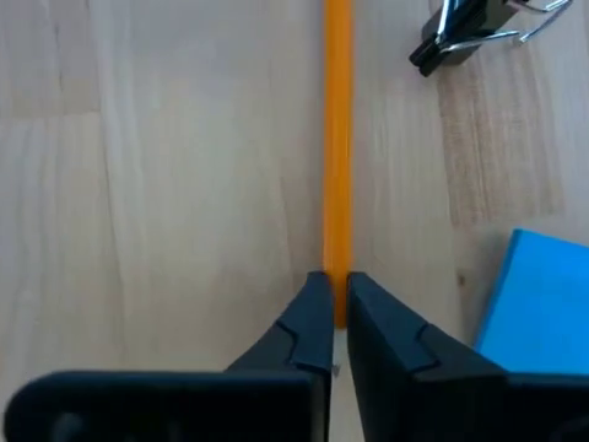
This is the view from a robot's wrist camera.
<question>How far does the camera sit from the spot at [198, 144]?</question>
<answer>4.0 inches</answer>
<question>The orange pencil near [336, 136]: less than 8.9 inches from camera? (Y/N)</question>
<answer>Y</answer>
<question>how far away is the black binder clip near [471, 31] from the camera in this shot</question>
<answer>3.8 inches</answer>
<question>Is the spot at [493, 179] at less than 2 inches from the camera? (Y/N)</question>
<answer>N</answer>
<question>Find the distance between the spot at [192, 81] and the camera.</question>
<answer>4.0 inches</answer>
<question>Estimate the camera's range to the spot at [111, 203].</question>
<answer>3.9 inches</answer>
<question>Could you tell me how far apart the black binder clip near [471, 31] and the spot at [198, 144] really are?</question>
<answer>2.9 inches</answer>
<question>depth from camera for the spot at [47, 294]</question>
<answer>3.9 inches</answer>
